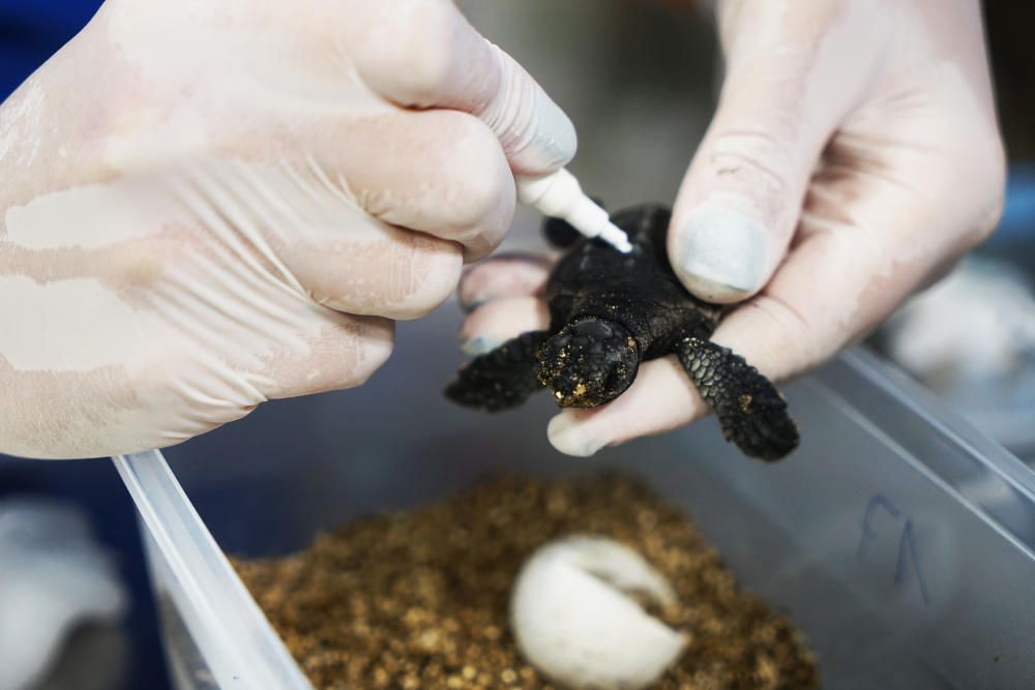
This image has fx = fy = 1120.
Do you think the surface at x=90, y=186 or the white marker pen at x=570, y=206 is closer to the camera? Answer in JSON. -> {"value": "surface at x=90, y=186"}
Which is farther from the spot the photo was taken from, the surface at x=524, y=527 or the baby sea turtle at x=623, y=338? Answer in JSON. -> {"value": "surface at x=524, y=527"}
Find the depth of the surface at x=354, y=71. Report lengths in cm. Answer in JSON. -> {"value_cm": 14.9}
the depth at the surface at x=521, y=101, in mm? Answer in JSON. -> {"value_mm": 163}
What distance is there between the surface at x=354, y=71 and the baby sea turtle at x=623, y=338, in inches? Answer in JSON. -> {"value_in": 2.2}
